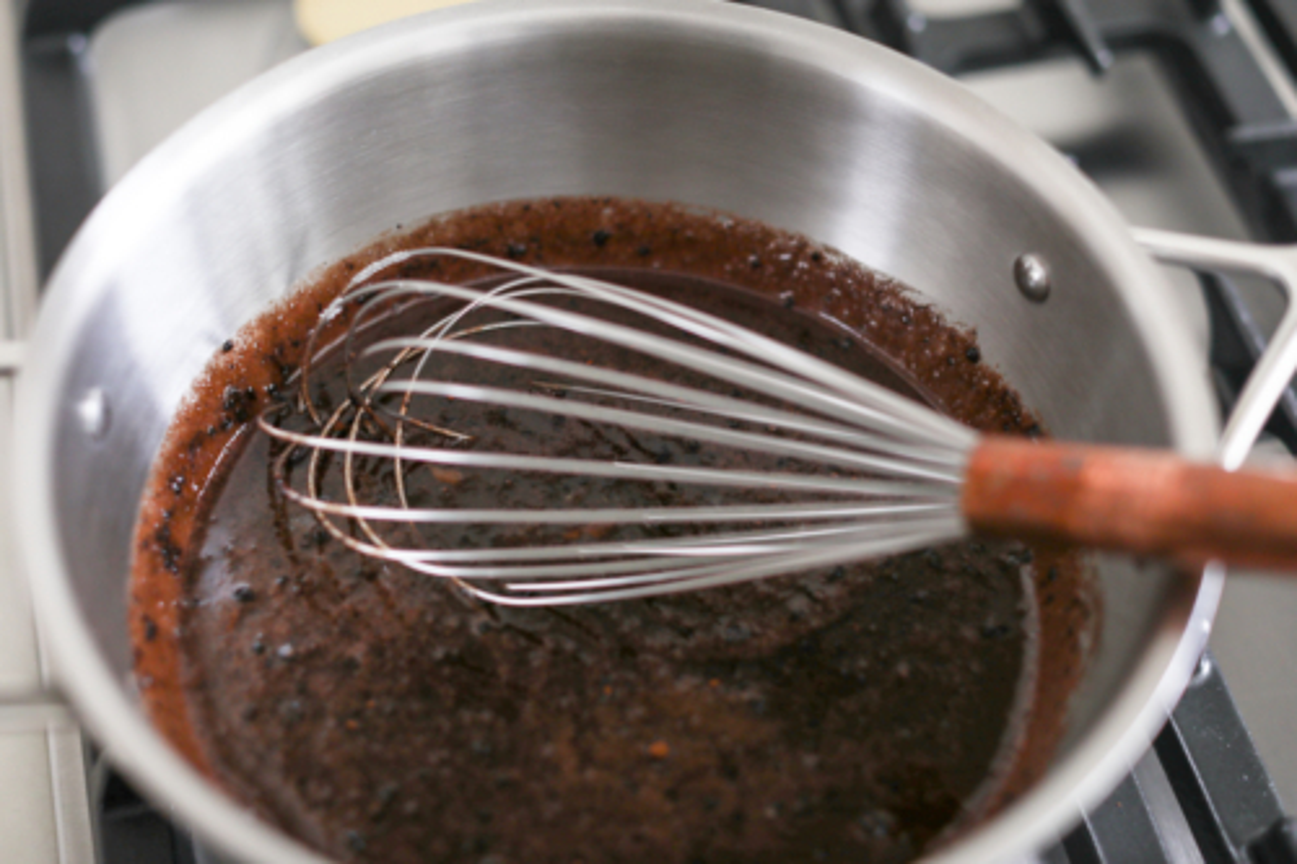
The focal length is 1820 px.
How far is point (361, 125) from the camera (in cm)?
38.3
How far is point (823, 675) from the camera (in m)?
0.362
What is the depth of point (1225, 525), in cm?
28.6
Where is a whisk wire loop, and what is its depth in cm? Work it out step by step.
Location: (717, 406)
Edge pixels: (260, 416), (955, 483)
Apparent span = sqrt((955 - 260)^2 + (483 - 416)^2) = 698 px
Physical span: about 14.5 cm
Depth = focal length * physical span / apparent span = 1820 * 14.5 / 698 = 37.8 cm
